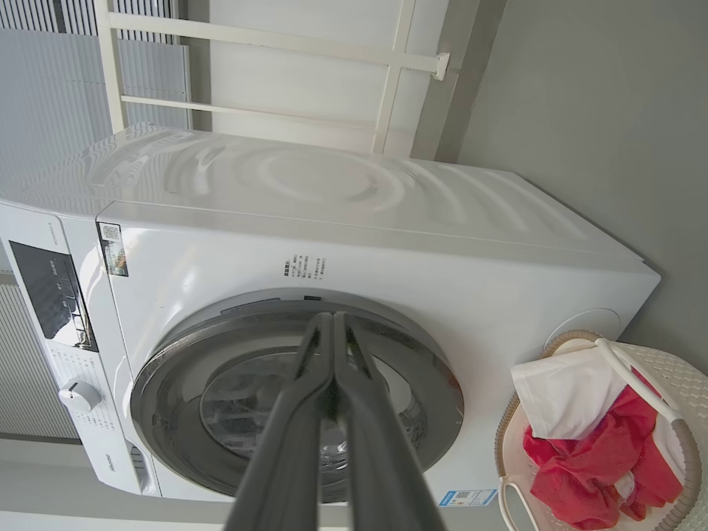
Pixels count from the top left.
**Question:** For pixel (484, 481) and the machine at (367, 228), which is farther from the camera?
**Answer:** Pixel (484, 481), it's more distant.

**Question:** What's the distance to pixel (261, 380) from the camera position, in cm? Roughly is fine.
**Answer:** Estimated at 53 centimeters.

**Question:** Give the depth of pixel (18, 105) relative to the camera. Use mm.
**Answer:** 1160 millimeters.

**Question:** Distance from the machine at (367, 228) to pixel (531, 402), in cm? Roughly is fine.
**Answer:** Roughly 32 centimeters.

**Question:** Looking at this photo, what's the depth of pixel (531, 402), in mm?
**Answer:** Estimated at 492 millimeters.

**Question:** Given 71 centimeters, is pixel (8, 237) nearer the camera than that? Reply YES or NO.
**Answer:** YES

